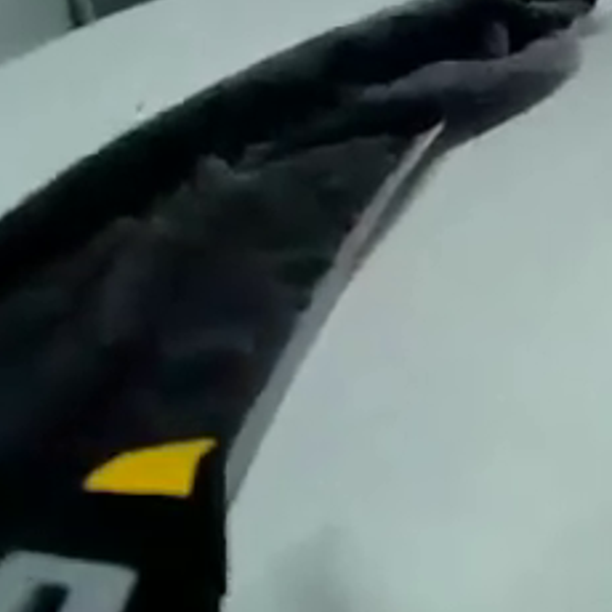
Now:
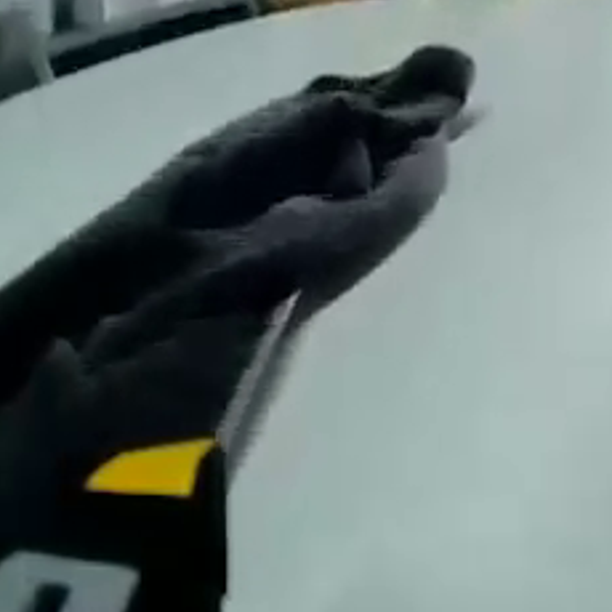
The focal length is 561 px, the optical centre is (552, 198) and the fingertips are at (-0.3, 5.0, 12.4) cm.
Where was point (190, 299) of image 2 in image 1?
[341, 127]
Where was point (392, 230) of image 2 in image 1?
[528, 91]
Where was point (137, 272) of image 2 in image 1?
[289, 111]
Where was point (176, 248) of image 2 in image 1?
[329, 95]
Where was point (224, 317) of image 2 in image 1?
[376, 137]
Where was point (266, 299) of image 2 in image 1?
[413, 127]
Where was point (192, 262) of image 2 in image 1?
[343, 104]
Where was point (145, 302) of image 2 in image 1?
[294, 132]
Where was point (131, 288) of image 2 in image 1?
[284, 123]
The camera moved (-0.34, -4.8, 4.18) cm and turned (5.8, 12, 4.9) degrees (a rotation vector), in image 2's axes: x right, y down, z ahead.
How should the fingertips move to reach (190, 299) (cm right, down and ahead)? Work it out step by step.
Match in image 1: (341, 127)
Lens distortion: too large to triangulate
Depth ≈ 22.7 cm
Right of the camera ≈ -17.5 cm
Down from the camera ≈ 4.9 cm
From the fingertips = (right, down, depth) - fingertips = (-17.5, 4.9, 22.7) - (-0.3, 5.0, 12.4) = (-17.2, -0.1, 10.3) cm
Would closing now pinch that exact spot? no
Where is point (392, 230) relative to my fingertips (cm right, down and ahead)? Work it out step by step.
Match in image 1: (528, 91)
Lens distortion: small
Corrected for the turn = (528, 91) rotated by (-5.8, -12, -4.9) degrees = (402, 154)
Shift in y = 154 - 230 = -76 px
Pixels from centre = 154 - 198 = -44 px
Depth = (focal length × move down - pixels from centre × move ahead) / shift = (561 × (-4.8) - (-44) × 4.18) / (-76) = (-2692.8 - (-183.92)) / (-76) = -2508.88 / (-76) = 33.0 cm
Right of the camera ≈ -9.7 cm
Down from the camera ≈ 1.9 cm
From the fingertips = (right, down, depth) - fingertips = (-9.7, 1.9, 33.0) - (-0.3, 5.0, 12.4) = (-9.4, -3.1, 20.6) cm
Would closing now pinch that exact spot? no
